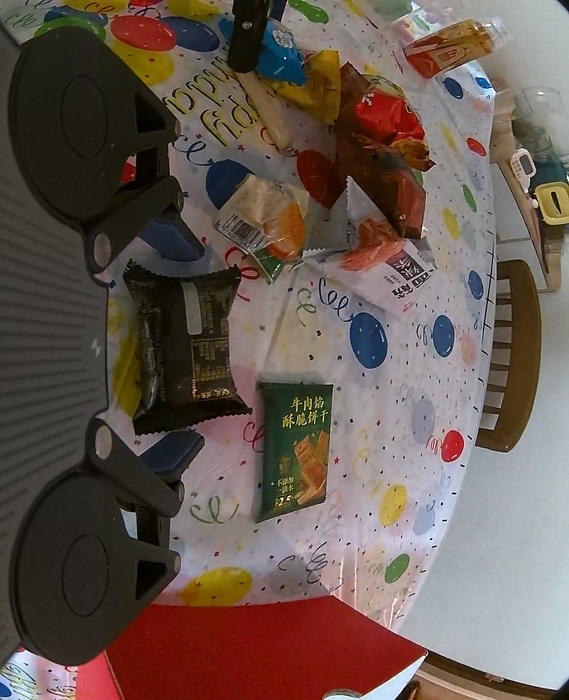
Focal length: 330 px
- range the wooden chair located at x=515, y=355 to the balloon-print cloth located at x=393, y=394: 556mm.
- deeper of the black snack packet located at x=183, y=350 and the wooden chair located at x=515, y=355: The wooden chair.
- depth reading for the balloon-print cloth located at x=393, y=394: 255mm.
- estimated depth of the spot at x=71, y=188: 44mm.
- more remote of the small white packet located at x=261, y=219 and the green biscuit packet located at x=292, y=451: The green biscuit packet.
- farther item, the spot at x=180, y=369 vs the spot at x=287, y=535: The spot at x=287, y=535.
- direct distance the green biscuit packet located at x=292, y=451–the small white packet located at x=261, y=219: 125mm.
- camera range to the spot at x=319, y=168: 208mm.
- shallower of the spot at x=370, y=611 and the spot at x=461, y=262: The spot at x=370, y=611.
